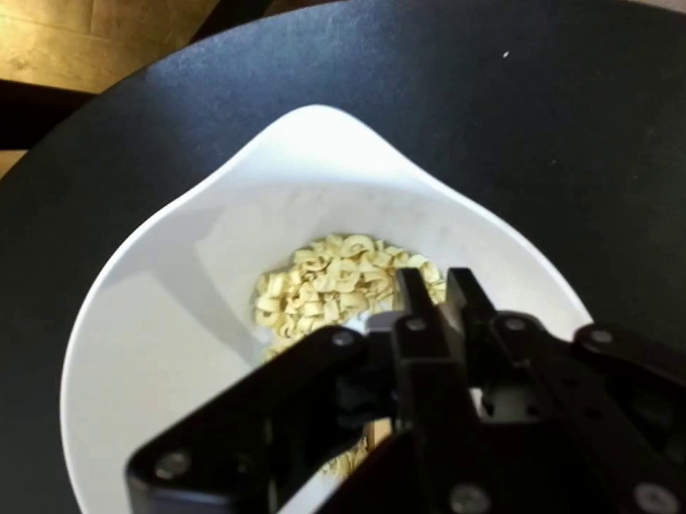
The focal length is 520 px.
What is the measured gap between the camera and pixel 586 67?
35.7 centimetres

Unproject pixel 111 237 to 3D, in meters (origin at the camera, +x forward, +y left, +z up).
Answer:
(0.430, 0.190, 0.016)

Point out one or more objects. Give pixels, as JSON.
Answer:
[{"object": "spoon", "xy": [378, 431]}]

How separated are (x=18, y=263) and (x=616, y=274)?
477 millimetres

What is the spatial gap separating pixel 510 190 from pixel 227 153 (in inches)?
8.41

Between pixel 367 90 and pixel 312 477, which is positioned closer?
pixel 312 477

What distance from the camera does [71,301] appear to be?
44.4 cm

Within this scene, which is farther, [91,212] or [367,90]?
[91,212]

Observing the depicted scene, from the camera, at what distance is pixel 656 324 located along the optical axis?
0.382m

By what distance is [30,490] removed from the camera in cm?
48.0

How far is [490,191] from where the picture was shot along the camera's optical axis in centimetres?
38.0

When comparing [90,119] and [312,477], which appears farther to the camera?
[90,119]

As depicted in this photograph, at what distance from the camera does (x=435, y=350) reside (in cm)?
11.6

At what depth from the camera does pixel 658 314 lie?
0.380 meters

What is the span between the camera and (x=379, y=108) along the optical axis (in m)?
0.381

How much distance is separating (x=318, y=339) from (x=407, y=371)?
26 mm

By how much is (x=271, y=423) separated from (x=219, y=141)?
341 millimetres

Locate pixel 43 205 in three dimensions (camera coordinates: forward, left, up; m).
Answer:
(0.433, 0.247, 0.042)
